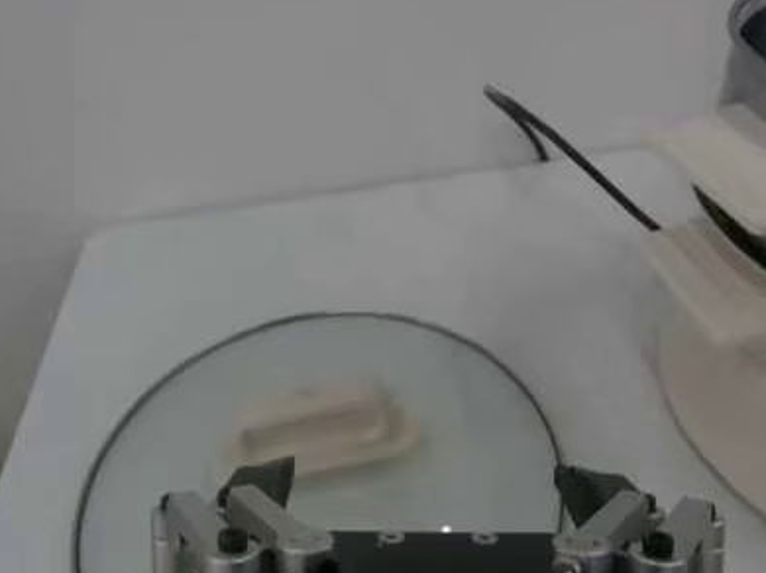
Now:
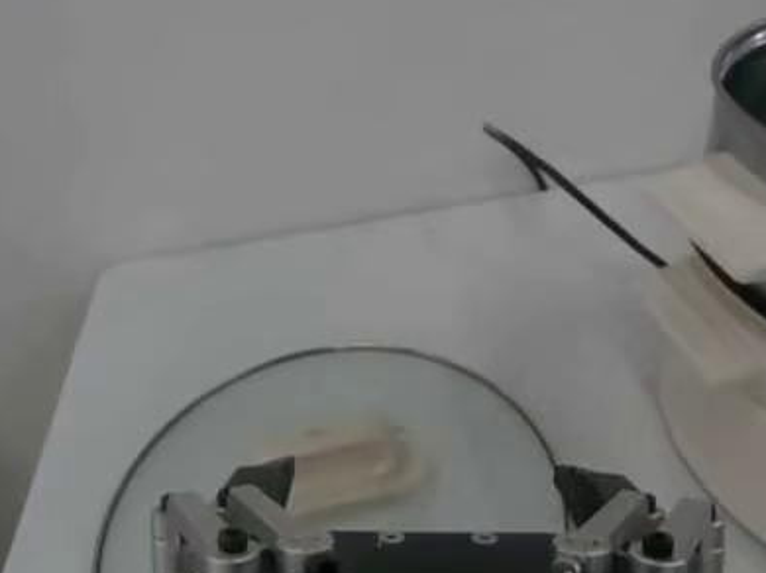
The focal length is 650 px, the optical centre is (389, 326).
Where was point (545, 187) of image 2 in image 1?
[546, 157]
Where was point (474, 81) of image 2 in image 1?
[476, 45]
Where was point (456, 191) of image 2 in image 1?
[455, 160]
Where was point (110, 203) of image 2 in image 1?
[99, 162]
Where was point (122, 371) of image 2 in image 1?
[108, 333]
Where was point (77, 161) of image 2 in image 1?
[64, 117]
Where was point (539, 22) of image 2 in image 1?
out of view
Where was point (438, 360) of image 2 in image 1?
[433, 327]
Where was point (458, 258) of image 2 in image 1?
[456, 227]
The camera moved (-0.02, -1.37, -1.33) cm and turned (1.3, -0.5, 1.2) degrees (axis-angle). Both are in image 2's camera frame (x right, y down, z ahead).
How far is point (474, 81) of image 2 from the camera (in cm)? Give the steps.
Match in image 1: (476, 45)
Lens distortion: small
Without the rotation = (476, 45) rotated by (-1.3, 0.5, -1.2) degrees = (475, 60)
Shift in y = 60 - 81 = -21 px
Pixels from centre = 60 - 326 = -266 px
Depth = (focal length × move down - pixels from centre × move ahead) / shift = (650 × (-1.37) - (-266) × (-1.33)) / (-21) = (-890.5 - 353.78) / (-21) = -1244.28 / (-21) = 59.3 cm
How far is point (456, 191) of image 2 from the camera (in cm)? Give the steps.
Match in image 1: (455, 160)
Lens distortion: small
Without the rotation = (455, 160) rotated by (-1.3, 0.5, -1.2) degrees = (457, 174)
Shift in y = 174 - 191 = -17 px
Pixels from centre = 174 - 326 = -152 px
Depth = (focal length × move down - pixels from centre × move ahead) / shift = (650 × (-1.37) - (-152) × (-1.33)) / (-17) = (-890.5 - 202.16) / (-17) = -1092.66 / (-17) = 64.3 cm
